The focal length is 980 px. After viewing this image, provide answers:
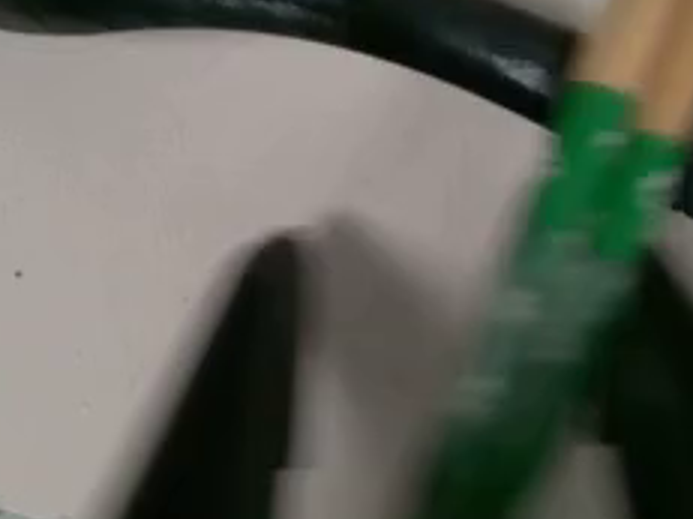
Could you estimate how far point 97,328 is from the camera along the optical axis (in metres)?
0.142

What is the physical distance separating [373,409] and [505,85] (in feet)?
0.164

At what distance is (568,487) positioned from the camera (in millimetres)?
130

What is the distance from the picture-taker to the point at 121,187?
141 mm

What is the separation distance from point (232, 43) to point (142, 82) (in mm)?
14

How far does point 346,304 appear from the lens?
136 millimetres

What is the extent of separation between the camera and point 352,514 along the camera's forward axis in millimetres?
137

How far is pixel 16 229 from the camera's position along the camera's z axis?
0.144 meters

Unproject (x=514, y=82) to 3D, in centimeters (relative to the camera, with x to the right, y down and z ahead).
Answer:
(1.9, -2.0, 11.1)

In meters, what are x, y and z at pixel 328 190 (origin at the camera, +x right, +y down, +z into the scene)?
(-0.003, -0.009, 0.136)

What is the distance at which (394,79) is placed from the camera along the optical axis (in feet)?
0.437

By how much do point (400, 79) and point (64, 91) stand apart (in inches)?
1.91

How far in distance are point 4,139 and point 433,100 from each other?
6.3cm

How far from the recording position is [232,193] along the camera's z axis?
13.8cm

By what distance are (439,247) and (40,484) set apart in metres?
0.070

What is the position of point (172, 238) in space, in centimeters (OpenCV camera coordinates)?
(-2.5, -0.3, 14.0)

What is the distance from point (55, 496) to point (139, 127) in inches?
2.22

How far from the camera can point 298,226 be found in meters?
0.136
